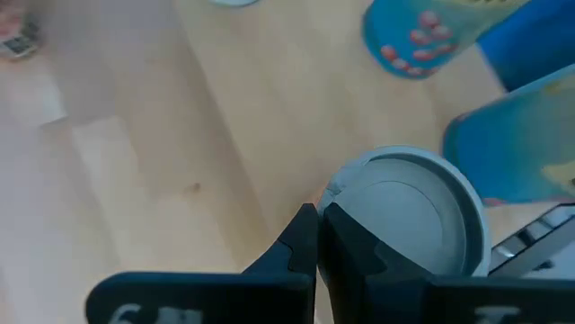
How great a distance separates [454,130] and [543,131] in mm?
60

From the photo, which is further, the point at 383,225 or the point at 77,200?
the point at 77,200

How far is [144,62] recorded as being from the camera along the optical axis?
320 millimetres

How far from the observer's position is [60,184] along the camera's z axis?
28.3cm

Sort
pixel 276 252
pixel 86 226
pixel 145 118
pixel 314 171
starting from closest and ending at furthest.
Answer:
pixel 276 252
pixel 314 171
pixel 86 226
pixel 145 118

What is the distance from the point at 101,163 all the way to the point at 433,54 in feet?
1.014

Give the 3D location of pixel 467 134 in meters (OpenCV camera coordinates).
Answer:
(0.108, -0.019, 0.176)

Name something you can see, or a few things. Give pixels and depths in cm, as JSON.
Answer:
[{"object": "grey-topped can", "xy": [409, 220], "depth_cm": 11.6}]

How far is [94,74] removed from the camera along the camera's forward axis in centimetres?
30.8

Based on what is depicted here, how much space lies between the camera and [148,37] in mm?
326

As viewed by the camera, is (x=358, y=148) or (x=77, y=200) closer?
(x=358, y=148)

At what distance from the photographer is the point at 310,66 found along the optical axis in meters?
0.191

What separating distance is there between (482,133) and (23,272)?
385 mm

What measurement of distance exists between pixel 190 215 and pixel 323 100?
0.625 feet

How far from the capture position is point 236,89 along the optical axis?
0.586 ft

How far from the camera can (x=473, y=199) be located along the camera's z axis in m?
0.109

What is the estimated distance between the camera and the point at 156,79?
319mm

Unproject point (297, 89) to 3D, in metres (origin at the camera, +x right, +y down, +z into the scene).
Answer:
(0.005, -0.048, 0.186)
